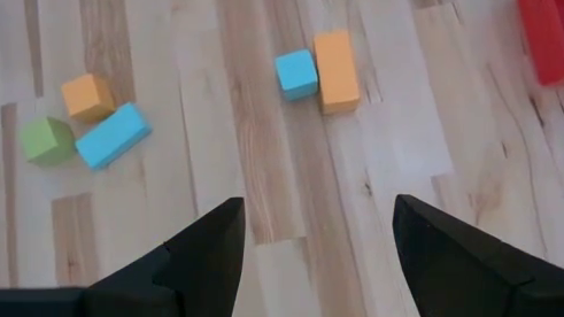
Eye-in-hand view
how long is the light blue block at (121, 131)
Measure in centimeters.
6.3 cm
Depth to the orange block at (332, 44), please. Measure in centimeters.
30.5 cm
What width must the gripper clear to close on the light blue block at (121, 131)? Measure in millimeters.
31 mm
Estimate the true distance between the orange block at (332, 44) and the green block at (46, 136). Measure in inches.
10.0 in
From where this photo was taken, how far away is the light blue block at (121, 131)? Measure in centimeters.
32.2 cm
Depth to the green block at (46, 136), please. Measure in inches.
12.3 in
